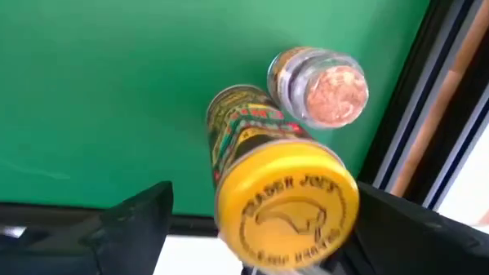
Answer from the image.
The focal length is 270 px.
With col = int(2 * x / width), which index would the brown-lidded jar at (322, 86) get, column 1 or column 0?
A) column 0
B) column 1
B) column 1
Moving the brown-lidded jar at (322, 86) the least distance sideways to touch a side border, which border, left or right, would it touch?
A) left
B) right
B) right
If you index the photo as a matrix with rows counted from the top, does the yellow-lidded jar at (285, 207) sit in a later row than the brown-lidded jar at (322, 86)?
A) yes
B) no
A) yes
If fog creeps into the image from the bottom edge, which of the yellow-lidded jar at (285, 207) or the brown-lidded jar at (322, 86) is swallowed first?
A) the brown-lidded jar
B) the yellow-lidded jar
B) the yellow-lidded jar
